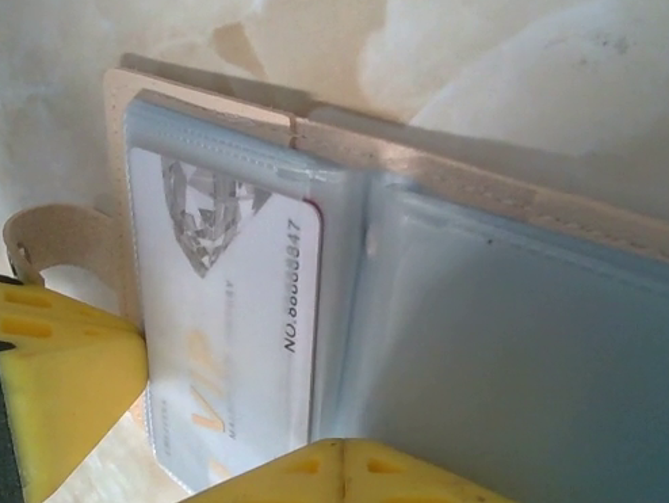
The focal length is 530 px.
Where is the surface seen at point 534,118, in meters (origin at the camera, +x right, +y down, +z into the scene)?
(0.027, -0.018, 0.071)

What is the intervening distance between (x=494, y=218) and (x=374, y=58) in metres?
0.032

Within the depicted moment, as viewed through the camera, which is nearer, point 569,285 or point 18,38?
point 569,285

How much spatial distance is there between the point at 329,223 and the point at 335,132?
0.016 m

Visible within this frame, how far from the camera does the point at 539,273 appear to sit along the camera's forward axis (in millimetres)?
71

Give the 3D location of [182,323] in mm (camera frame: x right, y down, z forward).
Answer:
(-34, 16, 119)

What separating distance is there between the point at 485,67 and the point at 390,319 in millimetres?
41

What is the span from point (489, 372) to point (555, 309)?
14 mm

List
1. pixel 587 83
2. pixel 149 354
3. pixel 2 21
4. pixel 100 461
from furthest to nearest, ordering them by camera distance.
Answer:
pixel 100 461, pixel 2 21, pixel 149 354, pixel 587 83

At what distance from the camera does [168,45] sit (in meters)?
0.113

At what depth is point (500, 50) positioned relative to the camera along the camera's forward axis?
0.071 metres

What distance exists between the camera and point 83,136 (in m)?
0.145

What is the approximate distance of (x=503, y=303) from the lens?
0.244 ft

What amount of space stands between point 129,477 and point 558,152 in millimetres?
178

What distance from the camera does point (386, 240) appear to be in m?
0.084

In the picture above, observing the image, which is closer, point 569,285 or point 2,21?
point 569,285

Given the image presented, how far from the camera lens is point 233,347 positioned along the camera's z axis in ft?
0.355

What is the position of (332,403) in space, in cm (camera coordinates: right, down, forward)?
(0.0, 2.8, 9.9)

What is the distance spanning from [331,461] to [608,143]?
59mm

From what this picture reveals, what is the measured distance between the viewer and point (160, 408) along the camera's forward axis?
139 mm

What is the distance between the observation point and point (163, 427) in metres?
0.141

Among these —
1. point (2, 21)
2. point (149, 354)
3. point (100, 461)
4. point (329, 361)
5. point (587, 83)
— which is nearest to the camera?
point (587, 83)

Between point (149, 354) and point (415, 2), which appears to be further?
point (149, 354)
